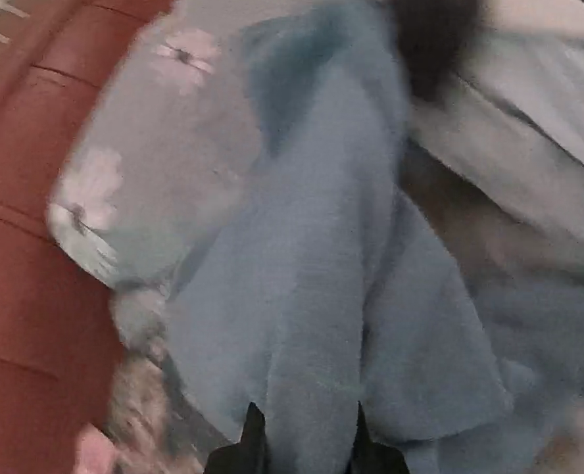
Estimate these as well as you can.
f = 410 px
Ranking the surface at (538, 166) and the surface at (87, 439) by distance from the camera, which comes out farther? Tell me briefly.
The surface at (87, 439) sits farther back.
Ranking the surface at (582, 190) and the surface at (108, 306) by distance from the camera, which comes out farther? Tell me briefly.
The surface at (108, 306) sits farther back.
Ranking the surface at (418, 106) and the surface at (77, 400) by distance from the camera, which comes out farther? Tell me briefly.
The surface at (77, 400) sits farther back.
